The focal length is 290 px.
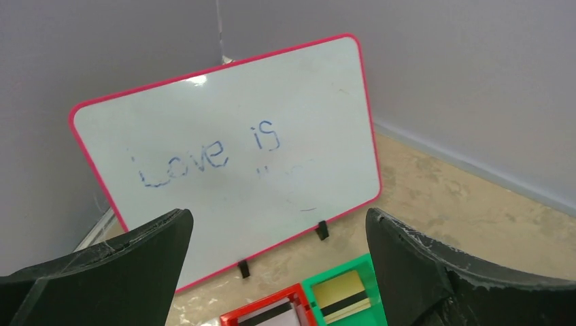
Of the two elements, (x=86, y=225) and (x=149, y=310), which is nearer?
(x=149, y=310)

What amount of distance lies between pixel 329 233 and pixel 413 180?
0.761 feet

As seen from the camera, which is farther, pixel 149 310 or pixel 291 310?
pixel 291 310

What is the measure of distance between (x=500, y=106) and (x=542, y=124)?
8.2 centimetres

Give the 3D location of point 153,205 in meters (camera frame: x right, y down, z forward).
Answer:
(-0.186, 0.059, 0.404)

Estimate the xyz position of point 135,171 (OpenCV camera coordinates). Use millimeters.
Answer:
(-200, 11, 385)

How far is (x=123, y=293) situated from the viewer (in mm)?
88

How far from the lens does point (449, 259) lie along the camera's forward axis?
0.267 ft

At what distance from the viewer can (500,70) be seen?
0.49m

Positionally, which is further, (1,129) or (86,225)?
(86,225)

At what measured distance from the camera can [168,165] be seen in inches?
15.69

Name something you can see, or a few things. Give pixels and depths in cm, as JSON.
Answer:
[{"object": "pink-rimmed whiteboard", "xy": [231, 149], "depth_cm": 42.6}]

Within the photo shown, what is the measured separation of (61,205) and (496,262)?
0.77m

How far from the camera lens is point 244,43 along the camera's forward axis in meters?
0.68

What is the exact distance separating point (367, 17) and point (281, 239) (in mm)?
421

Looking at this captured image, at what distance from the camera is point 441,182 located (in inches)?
24.92

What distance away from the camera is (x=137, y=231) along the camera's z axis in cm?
10.6

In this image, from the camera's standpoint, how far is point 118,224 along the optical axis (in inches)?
20.16
